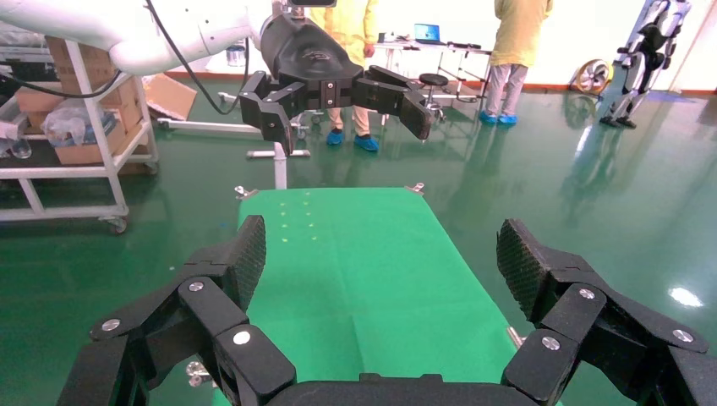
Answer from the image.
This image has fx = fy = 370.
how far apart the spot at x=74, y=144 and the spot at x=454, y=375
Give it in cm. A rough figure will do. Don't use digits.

one hundred ninety-seven centimetres

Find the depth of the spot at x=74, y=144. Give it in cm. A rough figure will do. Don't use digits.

one hundred seventy-four centimetres

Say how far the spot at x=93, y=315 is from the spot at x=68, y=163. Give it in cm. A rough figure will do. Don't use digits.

seventy-nine centimetres

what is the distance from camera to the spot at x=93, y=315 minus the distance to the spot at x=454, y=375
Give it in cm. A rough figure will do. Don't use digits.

eighty-two centimetres

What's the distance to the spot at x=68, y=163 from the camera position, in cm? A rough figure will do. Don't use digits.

one hundred seventy-eight centimetres

